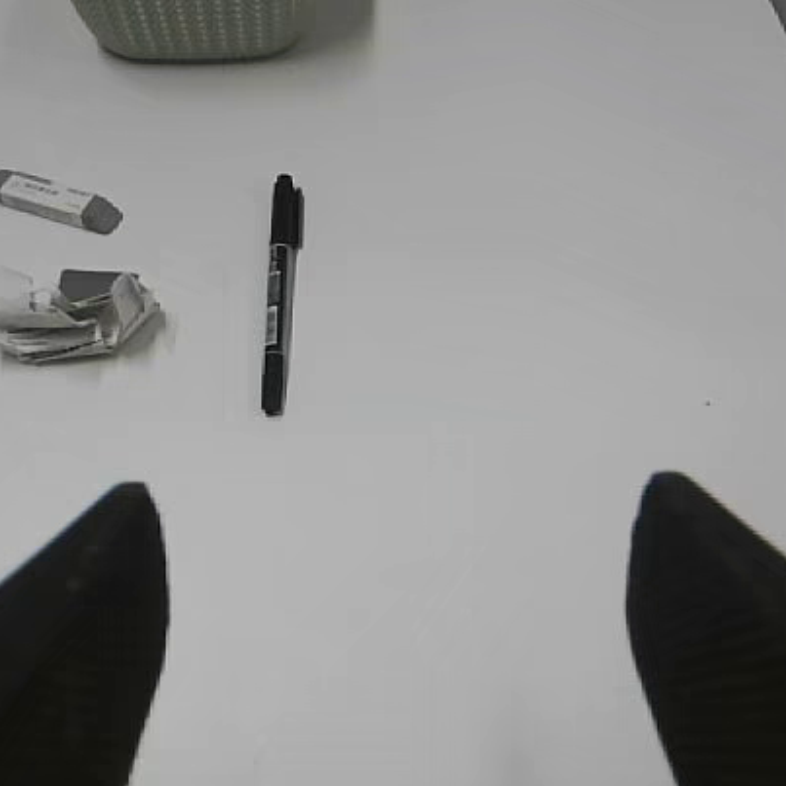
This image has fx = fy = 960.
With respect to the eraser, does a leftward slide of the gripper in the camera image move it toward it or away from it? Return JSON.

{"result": "toward it"}

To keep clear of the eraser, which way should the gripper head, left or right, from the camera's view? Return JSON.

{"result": "right"}

